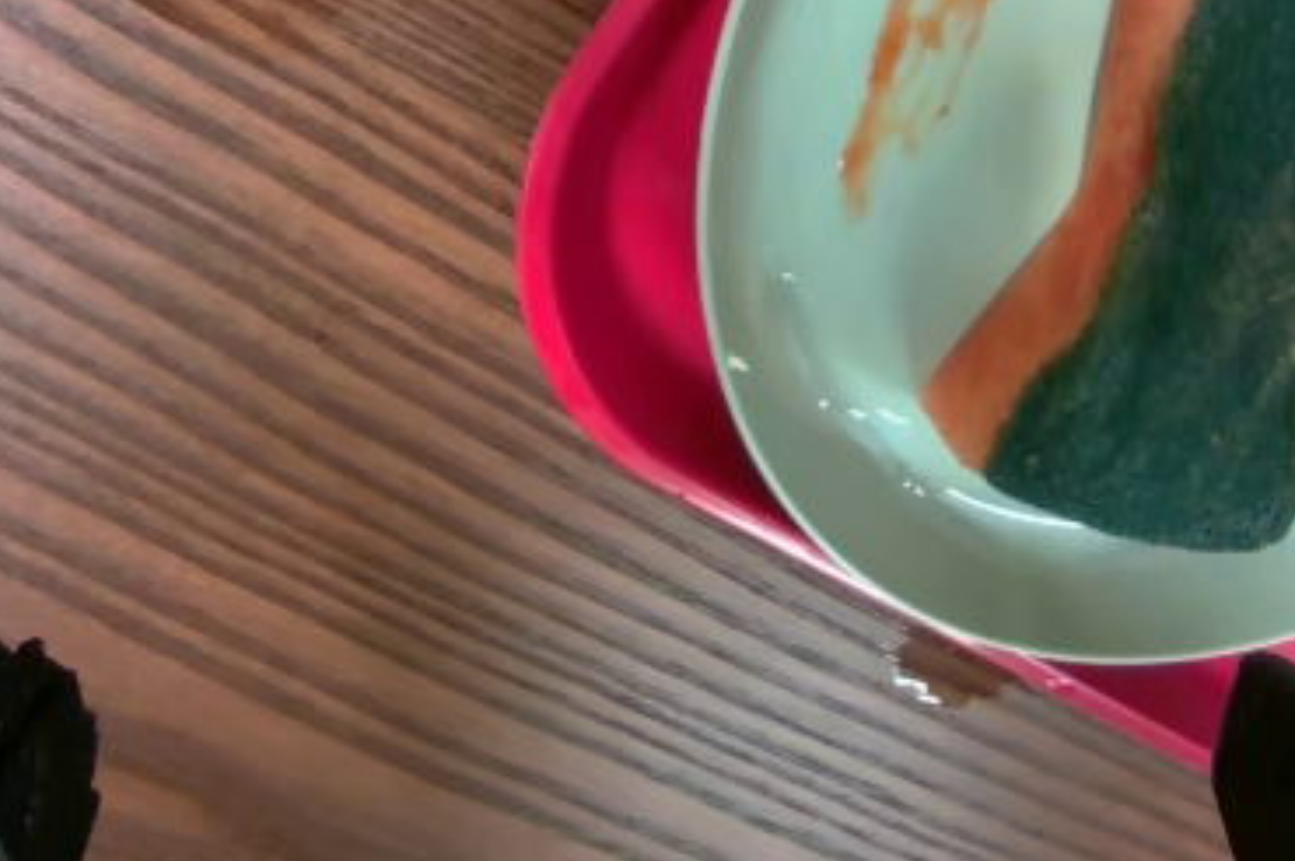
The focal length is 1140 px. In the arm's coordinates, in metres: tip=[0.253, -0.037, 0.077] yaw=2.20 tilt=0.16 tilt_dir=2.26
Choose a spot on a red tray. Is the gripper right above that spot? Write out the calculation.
Red tray: pixel (607, 204)
Spot straight below the gripper: (568, 341)
Offset right in the image ≈ 0.007 m
Offset up in the image ≈ 0.016 m
Image right, in the arm's axes = (cos(yaw), sin(yaw)) = (cos(2.20), sin(2.20)) = (-0.589, 0.808)
Image up, in the arm's axes = (-sin(yaw), cos(yaw)) = (-0.808, -0.589)
Move = offset right * image right + offset up * image up = 0.007 * (-0.589, 0.808) + 0.016 * (-0.808, -0.589) = (-0.017, -0.004) m
Target = tip + move = (0.253, -0.037) + (-0.017, -0.004) = (0.236, -0.041) m
Distance to move = sqrt((-0.017)^2 + (-0.004)^2) = 0.017 m
Lined up (within 0.02 m)? 0.017 < 0.02, so yes
